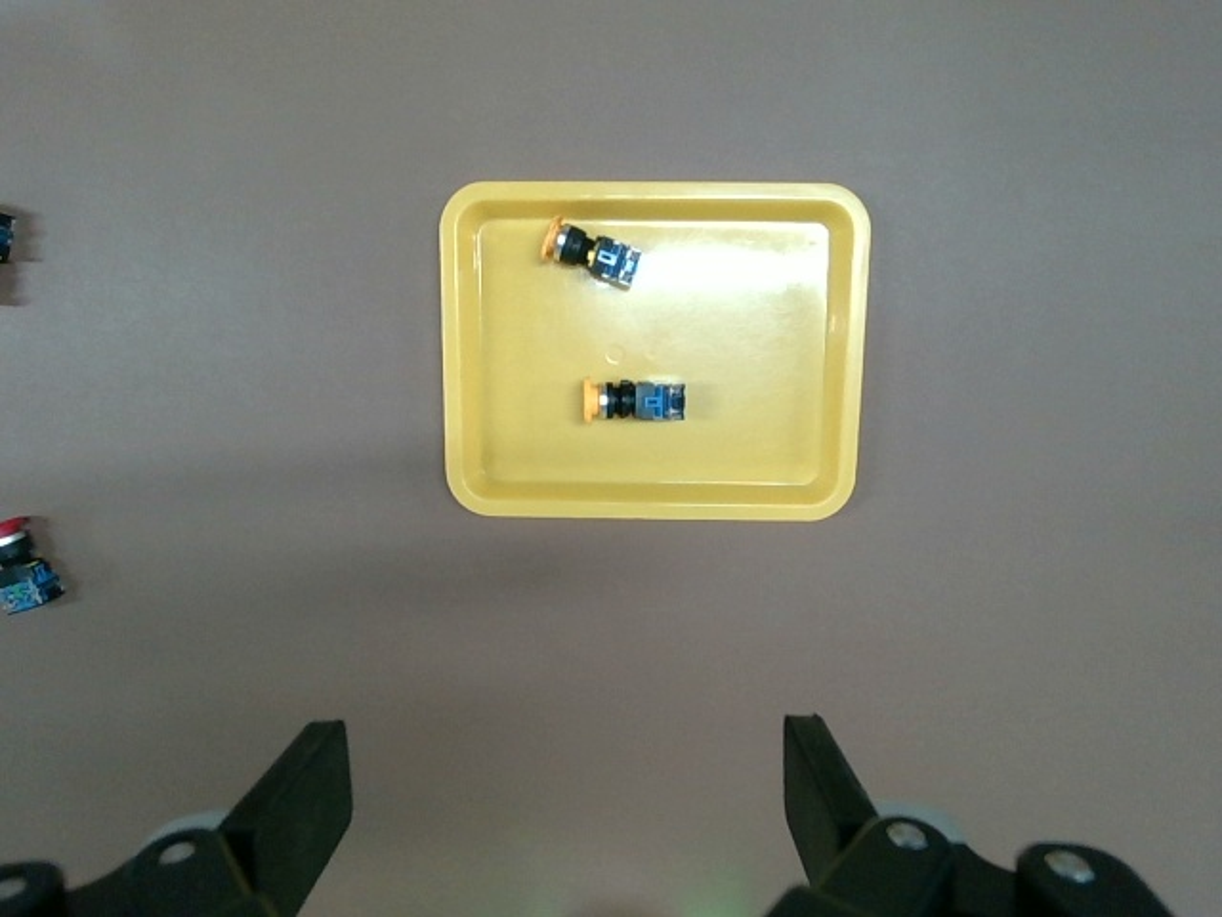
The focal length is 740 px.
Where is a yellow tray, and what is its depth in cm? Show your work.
Pixel: (745, 304)
Edges: (444, 348), (862, 352)
Span in pixels = √((862 - 444)² + (352 - 348)²) = 418 px
Real span ≈ 33.3 cm
Depth = focal length · real span / span in pixels = 740 · 33.3 / 418 = 59.0 cm
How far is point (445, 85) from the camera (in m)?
0.58
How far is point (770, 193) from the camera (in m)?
0.56
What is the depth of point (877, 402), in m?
0.61
